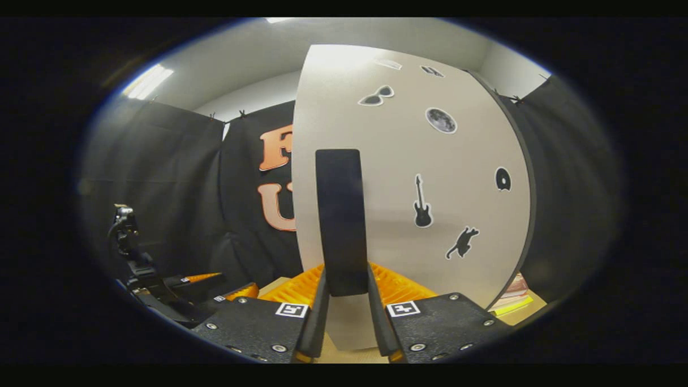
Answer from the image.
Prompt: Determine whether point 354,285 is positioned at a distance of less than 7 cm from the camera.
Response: no

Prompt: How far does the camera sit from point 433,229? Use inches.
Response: The depth is 6.3 in.

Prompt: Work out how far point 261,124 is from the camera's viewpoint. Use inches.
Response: I'd say 25.5 in.

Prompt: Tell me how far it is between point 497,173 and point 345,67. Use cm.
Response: Around 23.7 cm.

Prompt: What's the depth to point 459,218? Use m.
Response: Estimated at 0.158 m.

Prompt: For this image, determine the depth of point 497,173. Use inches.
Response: About 6.0 in.

